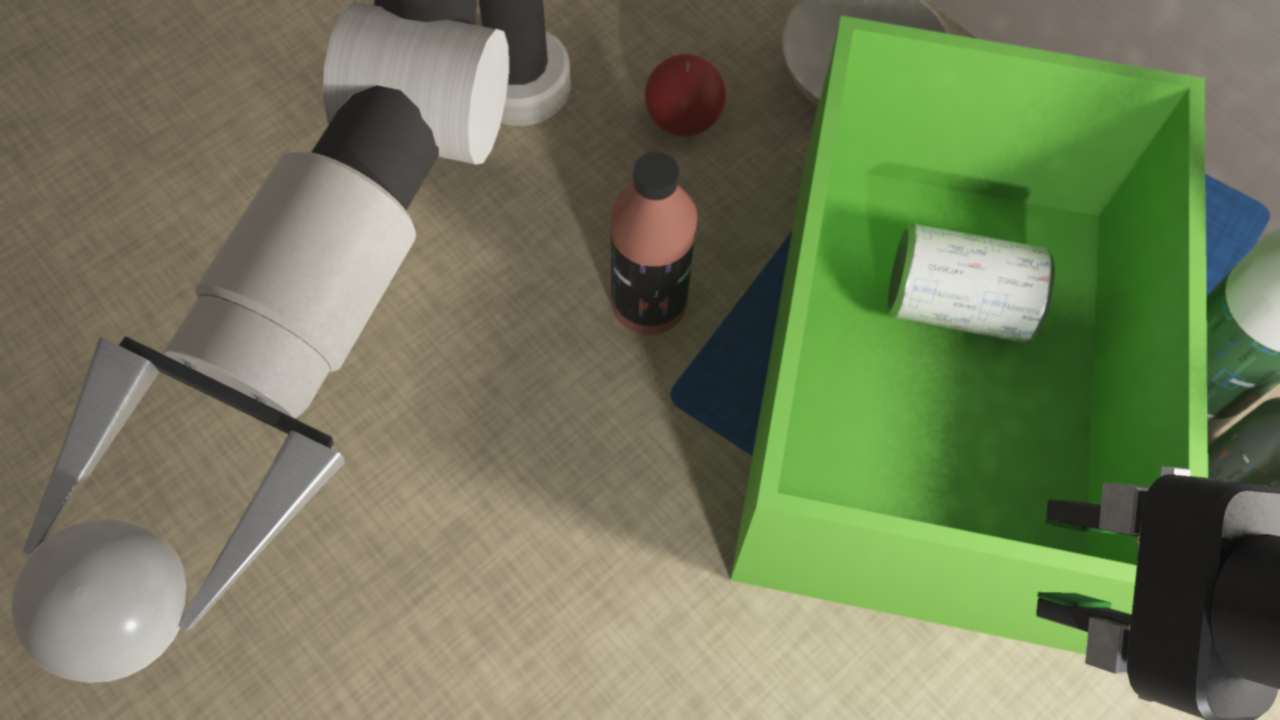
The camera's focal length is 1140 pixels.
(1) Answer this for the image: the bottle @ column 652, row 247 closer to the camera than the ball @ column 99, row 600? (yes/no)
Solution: no
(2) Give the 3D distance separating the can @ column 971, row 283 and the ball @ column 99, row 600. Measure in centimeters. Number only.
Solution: 62.7
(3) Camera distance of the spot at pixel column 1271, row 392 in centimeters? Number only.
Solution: 89.3
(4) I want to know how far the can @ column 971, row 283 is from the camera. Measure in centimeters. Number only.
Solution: 84.7
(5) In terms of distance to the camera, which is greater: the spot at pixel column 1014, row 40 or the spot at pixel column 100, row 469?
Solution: spot at pixel column 1014, row 40
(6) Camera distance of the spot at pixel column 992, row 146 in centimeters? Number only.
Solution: 90.6
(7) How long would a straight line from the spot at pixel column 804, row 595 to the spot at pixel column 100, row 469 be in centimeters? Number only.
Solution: 52.6
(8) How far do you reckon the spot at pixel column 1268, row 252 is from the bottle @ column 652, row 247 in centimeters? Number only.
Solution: 39.3
